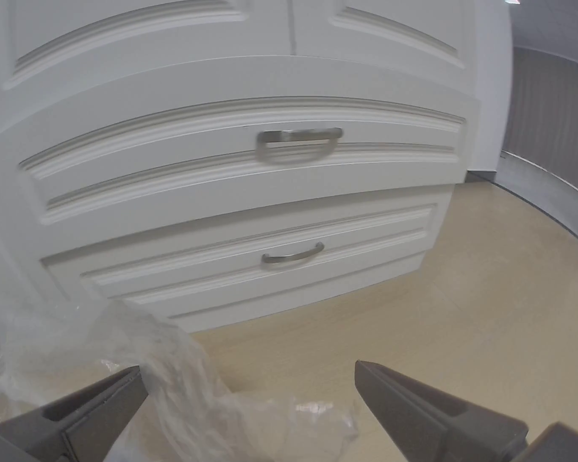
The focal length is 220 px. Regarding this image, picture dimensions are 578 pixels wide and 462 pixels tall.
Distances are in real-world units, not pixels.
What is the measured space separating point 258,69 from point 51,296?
460 millimetres

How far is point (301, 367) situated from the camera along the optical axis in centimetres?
35.0

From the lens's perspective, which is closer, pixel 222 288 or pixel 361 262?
pixel 222 288

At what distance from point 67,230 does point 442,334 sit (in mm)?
692

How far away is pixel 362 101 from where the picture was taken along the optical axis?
26.9 centimetres

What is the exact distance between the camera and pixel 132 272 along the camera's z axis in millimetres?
275

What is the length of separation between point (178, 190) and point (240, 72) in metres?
0.148

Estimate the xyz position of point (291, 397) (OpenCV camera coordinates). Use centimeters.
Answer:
(1.4, 27.0, 30.1)

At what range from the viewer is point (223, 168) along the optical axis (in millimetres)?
248

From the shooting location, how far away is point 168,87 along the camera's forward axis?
0.183 meters

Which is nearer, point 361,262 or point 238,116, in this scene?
point 238,116

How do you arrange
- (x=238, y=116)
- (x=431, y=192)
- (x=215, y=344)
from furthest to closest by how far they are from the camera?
1. (x=431, y=192)
2. (x=215, y=344)
3. (x=238, y=116)

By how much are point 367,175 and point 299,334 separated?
0.314m

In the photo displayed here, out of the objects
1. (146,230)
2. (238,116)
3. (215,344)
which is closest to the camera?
(238,116)

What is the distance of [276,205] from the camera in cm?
30.8

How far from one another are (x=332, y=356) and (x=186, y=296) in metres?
0.287

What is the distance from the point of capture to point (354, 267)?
0.448 metres

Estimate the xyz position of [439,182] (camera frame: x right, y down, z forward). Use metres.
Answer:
(0.298, -0.100, 0.401)

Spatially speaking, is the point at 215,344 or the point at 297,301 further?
the point at 297,301

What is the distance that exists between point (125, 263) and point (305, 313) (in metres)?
0.362

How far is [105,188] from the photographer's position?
0.656ft

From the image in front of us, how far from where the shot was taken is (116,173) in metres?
0.196

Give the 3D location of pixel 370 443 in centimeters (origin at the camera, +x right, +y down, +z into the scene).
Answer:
(14.0, 30.9, 23.6)
